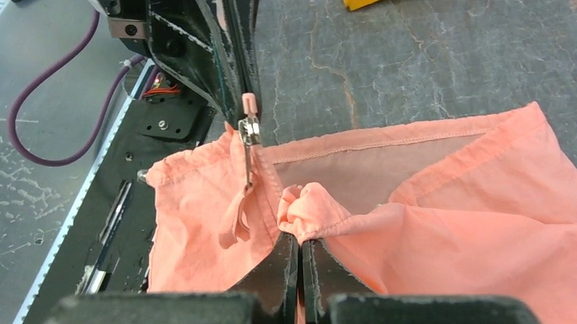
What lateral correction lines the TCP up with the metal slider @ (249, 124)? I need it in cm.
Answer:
left: 2.2
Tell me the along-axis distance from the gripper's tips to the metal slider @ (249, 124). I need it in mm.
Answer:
34
